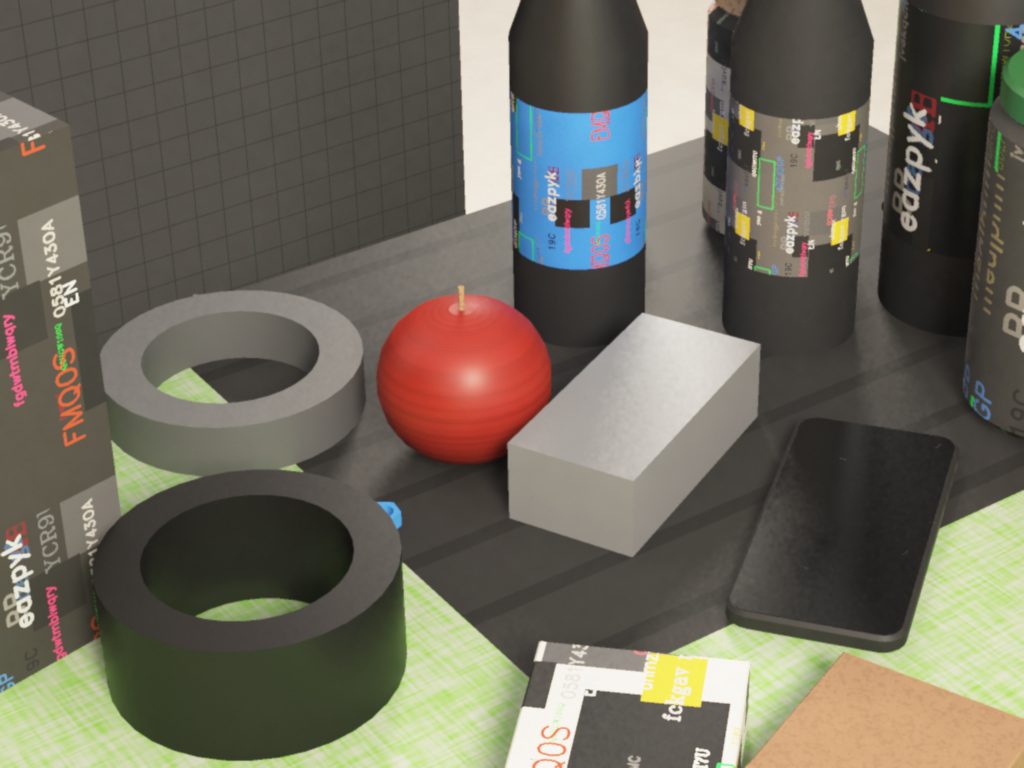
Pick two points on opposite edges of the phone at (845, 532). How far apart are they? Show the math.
True span ≈ 6.9 cm
Edges: (762, 509), (930, 557)
Span in the image = √((930 − 762)² + (557 − 509)²) = 175 px
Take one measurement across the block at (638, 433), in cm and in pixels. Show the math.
True span ≈ 6.5 cm
Edges: (575, 377), (695, 484)
Span in the image = √((695 − 575)² + (484 − 377)²) = 161 px
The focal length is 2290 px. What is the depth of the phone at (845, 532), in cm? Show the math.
Distance from the camera = focal length × true span ÷ span in the image = 2290 × 6.9 ÷ 175 = 90.3 cm
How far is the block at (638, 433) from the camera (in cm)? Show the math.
Distance from the camera = focal length × true span ÷ span in the image = 2290 × 6.5 ÷ 161 = 92.5 cm
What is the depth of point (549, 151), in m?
0.978
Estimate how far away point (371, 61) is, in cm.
148.9
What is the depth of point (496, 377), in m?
0.909
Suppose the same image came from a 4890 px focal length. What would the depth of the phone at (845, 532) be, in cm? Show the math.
Distance from the camera = focal length × true span ÷ span in the image = 4890 × 6.9 ÷ 175 = 192.8 cm
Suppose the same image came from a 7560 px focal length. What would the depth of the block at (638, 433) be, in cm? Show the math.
Distance from the camera = focal length × true span ÷ span in the image = 7560 × 6.5 ÷ 161 = 305.2 cm
